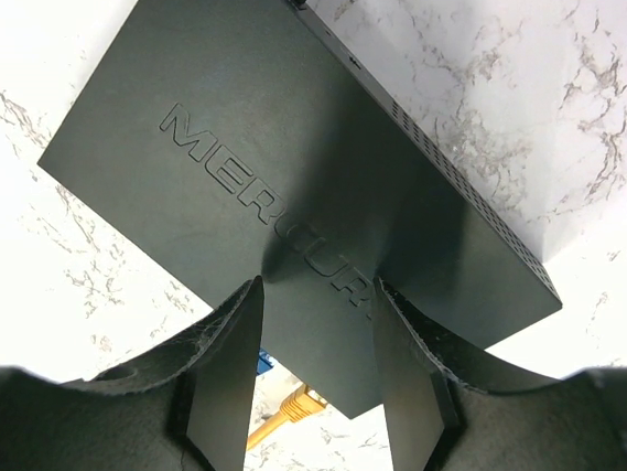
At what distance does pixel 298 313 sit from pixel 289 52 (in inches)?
3.59

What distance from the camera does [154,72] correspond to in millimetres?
127

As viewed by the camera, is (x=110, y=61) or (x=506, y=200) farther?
(x=506, y=200)

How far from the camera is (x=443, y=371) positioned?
7.3 centimetres

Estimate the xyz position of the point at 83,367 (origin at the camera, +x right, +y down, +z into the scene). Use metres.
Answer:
(-0.129, 0.074, 0.242)

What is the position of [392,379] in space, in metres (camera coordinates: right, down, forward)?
(0.020, 0.036, 0.109)

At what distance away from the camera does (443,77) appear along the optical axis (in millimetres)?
137

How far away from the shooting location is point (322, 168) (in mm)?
132

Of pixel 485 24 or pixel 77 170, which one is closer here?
pixel 485 24

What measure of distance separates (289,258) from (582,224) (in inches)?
4.17

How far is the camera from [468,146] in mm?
146

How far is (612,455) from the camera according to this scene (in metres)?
0.033

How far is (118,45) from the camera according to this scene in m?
0.125

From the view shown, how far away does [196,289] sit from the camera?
0.541 feet

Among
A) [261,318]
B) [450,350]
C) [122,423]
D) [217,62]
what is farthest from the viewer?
[261,318]

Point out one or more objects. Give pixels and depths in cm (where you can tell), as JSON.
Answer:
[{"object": "blue plug", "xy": [263, 363]}, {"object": "flat black rectangular switch", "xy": [246, 132], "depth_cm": 13.1}]

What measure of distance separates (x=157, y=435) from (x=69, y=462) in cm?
1.4

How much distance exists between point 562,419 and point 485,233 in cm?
10.0
